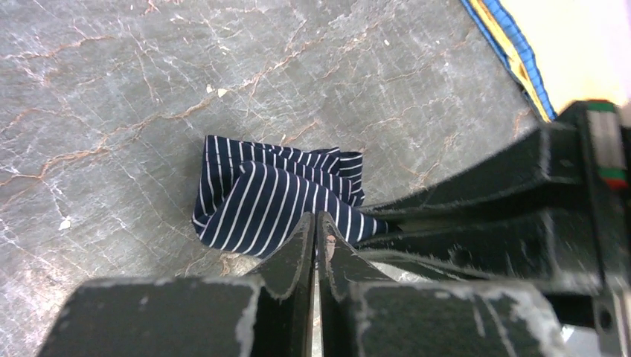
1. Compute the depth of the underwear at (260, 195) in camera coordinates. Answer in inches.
Approximately 6.2 in.
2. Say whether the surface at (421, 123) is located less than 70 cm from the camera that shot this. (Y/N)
Y
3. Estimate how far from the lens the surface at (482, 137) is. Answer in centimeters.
Estimated at 33.6 cm.
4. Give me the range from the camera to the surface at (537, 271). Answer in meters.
Its depth is about 0.095 m.
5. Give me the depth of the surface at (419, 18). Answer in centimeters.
Looks like 31.6 cm.
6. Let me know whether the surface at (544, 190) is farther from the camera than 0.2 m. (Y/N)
N
